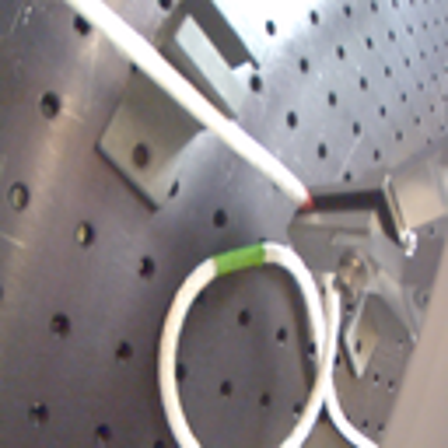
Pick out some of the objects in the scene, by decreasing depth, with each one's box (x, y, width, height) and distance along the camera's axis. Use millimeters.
1. metal bracket: [343, 298, 35, 80]; 201 mm
2. white cable: [326, 382, 52, 66]; 192 mm
3. white cable: [158, 245, 182, 203]; 156 mm
4. metal bracket: [98, 7, 147, 199]; 123 mm

